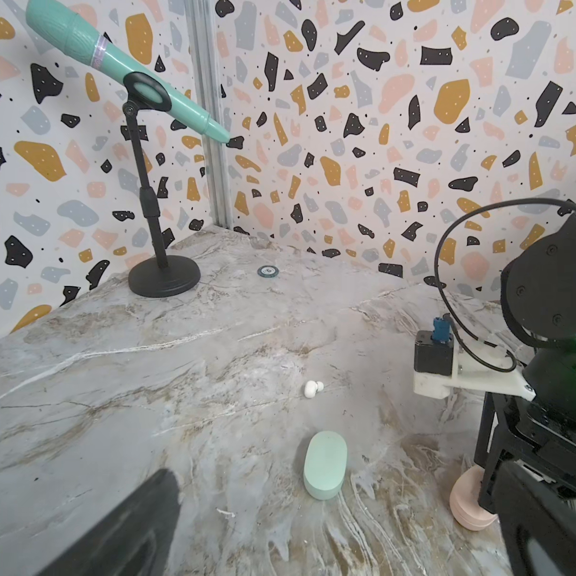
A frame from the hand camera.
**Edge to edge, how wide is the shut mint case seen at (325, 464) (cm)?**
roughly 4.1 cm

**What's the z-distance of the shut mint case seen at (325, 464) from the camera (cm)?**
roughly 31.5 cm

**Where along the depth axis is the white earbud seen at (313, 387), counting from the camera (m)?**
roughly 0.405 m

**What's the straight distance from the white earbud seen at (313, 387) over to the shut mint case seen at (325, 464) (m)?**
roughly 0.103 m

